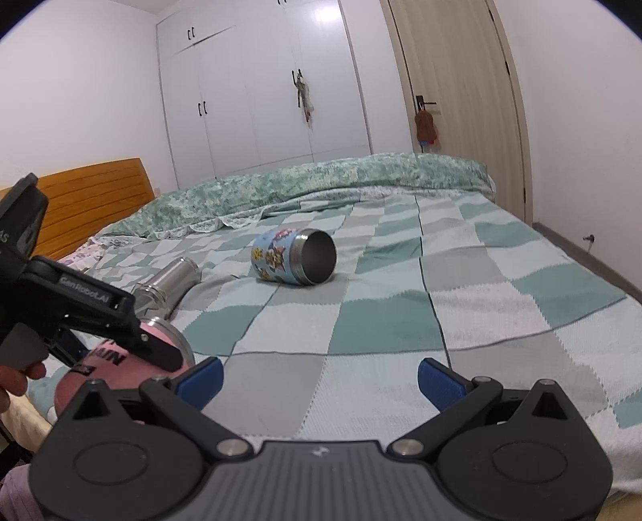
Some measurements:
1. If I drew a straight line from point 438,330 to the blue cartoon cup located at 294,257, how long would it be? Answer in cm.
Around 20.6cm.
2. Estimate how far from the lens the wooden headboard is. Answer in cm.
Around 135.8cm.
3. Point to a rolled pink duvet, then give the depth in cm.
Not in view.
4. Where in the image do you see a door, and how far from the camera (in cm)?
454,100, 162.8cm
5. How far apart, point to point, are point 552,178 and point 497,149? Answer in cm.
Around 45.5cm.
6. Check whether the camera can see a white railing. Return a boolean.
False
